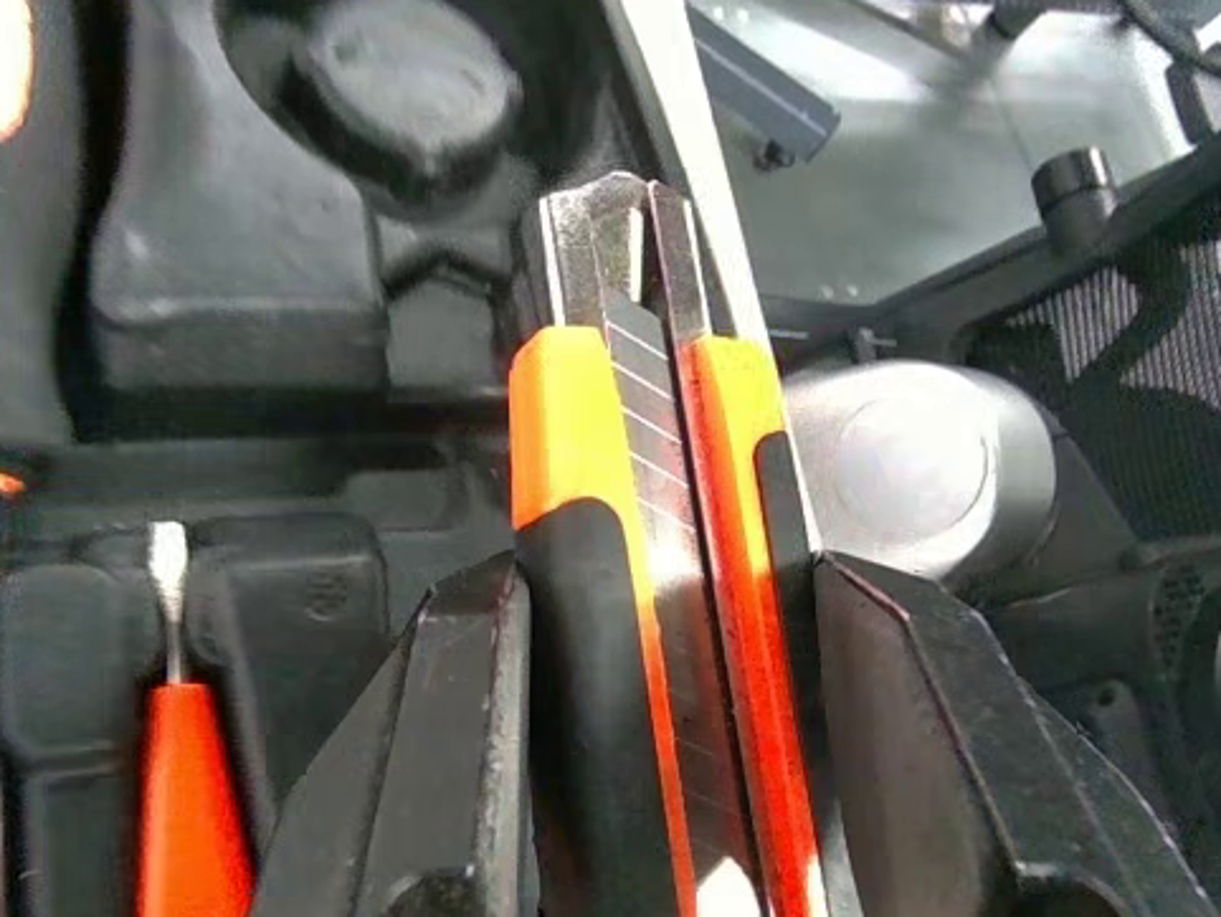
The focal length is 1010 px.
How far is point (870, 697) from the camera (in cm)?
8.1
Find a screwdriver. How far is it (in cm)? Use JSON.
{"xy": [193, 842], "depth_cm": 10.5}
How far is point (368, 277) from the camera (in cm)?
13.3
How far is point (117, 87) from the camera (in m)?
0.132
